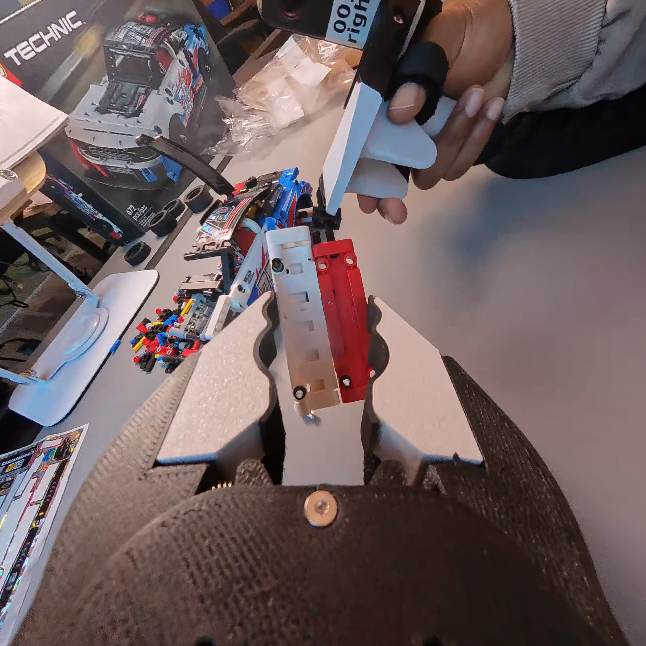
- Please identify which of the white panel at pixel 300,314 and the sticker sheet at pixel 31,507 is nearest the camera.
- the white panel
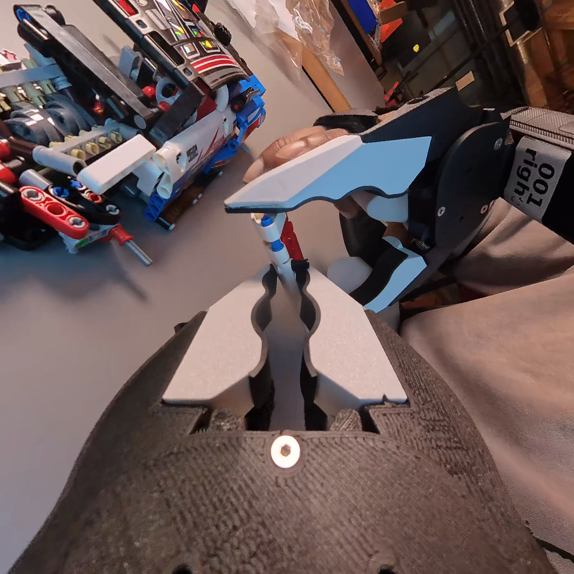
- Please identify which of the large car model at pixel 174,124 and point 501,1 is nearest the camera.
- the large car model at pixel 174,124
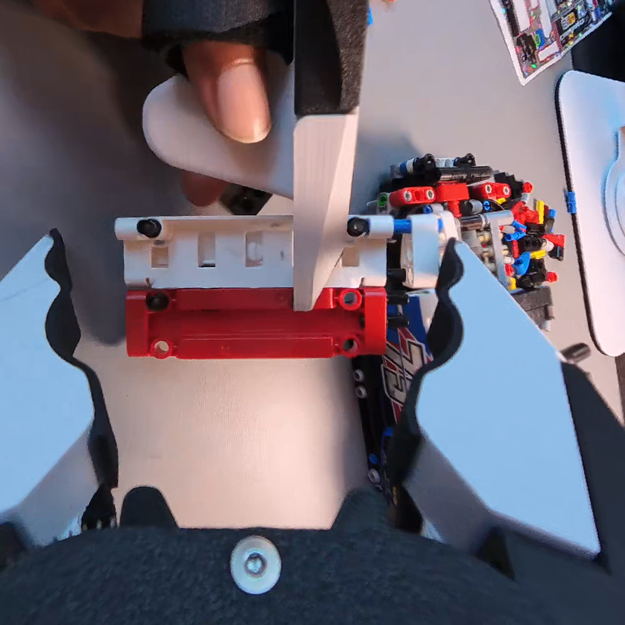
- Please identify which of the assembly at pixel 216,255 and point 411,340 is nearest the camera.
- the assembly at pixel 216,255
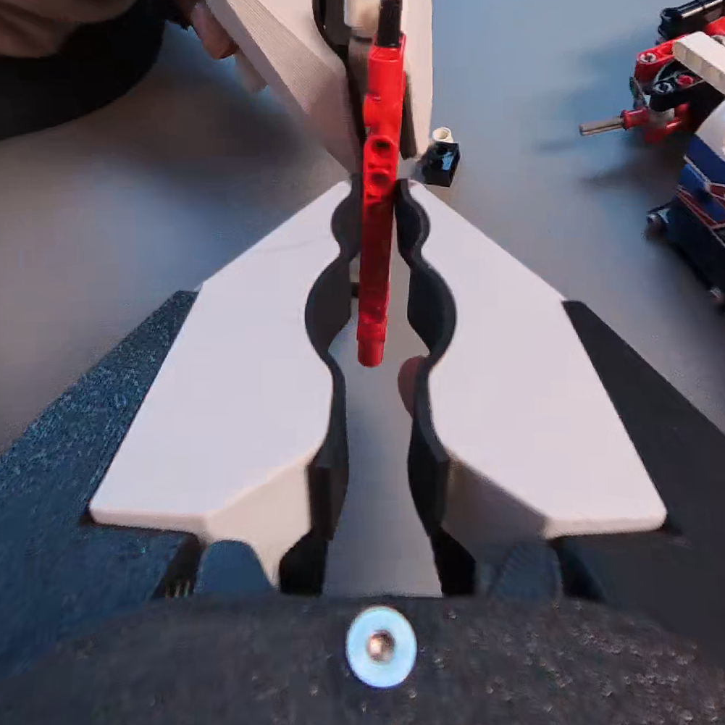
- Please identify which of the grey table at pixel 555,70 and point 467,317 is nearest the camera.
- point 467,317
